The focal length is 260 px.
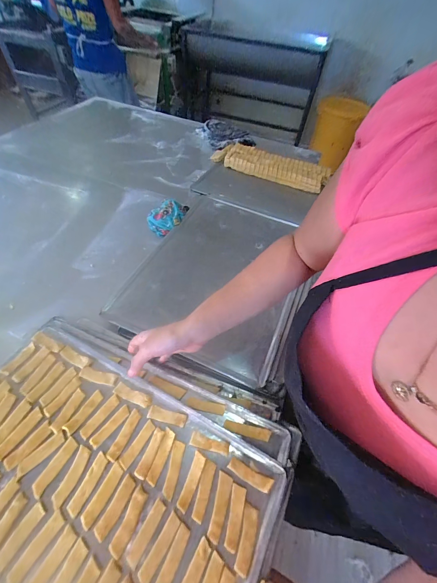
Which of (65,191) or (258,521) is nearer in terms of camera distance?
(258,521)

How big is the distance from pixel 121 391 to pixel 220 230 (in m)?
0.431

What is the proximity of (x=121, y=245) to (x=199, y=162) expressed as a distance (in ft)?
1.582

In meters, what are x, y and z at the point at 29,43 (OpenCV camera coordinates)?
(-1.343, -1.760, 1.812)

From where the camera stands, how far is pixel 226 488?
0.326 meters

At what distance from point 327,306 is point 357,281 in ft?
0.111

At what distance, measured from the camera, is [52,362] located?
0.413 m

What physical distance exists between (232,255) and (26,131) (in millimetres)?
895

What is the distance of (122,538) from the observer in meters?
0.293

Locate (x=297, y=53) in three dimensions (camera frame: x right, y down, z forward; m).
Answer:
(0.652, -1.966, 2.105)

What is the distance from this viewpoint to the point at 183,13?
1651 millimetres

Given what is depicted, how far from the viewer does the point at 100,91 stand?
1846mm

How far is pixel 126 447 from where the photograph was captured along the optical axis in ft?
1.151

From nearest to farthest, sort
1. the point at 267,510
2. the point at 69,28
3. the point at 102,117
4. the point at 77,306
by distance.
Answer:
the point at 267,510 < the point at 77,306 < the point at 102,117 < the point at 69,28

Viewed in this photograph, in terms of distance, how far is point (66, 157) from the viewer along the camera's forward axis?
863mm

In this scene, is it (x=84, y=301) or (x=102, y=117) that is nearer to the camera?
(x=84, y=301)

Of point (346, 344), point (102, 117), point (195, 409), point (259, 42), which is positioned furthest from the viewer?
point (259, 42)

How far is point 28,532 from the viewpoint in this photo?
295 millimetres

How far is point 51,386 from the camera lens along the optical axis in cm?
39.3

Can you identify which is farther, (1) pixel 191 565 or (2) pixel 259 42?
(2) pixel 259 42

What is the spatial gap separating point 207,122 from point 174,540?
1.245 m

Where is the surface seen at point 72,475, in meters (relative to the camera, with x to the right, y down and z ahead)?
(-0.189, 0.237, 0.330)

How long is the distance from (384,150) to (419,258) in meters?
0.073
